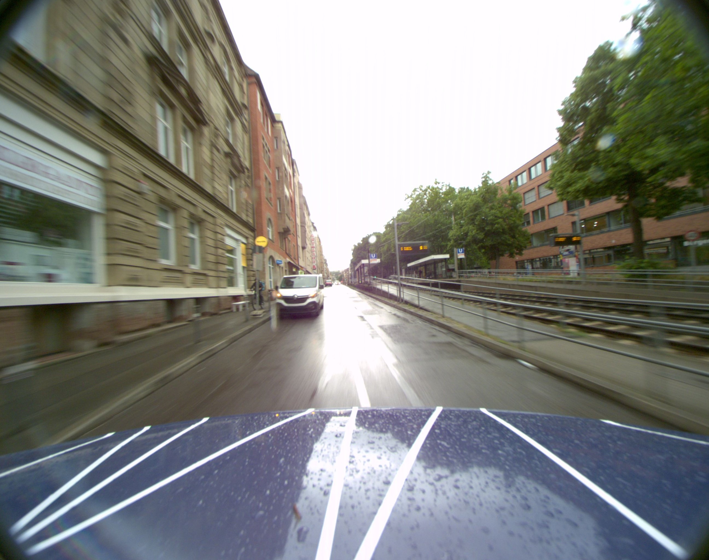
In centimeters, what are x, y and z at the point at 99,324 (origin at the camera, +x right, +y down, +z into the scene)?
(-567, 93, 550)

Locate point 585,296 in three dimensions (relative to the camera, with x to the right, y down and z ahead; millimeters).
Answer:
(11520, 699, 12477)

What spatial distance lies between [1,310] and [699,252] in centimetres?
4057

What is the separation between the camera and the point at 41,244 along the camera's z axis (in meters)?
5.14

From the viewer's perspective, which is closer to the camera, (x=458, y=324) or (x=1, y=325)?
(x=1, y=325)

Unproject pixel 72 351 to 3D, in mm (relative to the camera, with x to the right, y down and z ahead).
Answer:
(-5936, 1433, 5215)

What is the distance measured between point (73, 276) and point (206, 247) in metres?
5.18

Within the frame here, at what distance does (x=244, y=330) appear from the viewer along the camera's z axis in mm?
8061

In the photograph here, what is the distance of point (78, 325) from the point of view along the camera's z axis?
5252 mm

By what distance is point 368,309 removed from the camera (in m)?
14.0

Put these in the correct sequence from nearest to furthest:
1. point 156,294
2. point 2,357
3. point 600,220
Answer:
1. point 2,357
2. point 156,294
3. point 600,220

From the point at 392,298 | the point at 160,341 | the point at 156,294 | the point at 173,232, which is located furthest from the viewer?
the point at 392,298

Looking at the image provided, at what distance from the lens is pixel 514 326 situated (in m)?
7.40

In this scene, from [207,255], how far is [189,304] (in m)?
2.53

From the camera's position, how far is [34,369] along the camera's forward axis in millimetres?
4575

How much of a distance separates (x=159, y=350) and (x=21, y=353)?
2.00m

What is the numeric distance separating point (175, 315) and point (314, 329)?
479cm

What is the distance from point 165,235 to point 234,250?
5.69 m

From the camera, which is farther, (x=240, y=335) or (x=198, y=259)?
(x=198, y=259)

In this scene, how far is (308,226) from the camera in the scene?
51.8m

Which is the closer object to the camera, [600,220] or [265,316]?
[265,316]

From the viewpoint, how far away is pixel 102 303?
5.63m

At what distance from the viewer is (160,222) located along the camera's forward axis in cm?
840
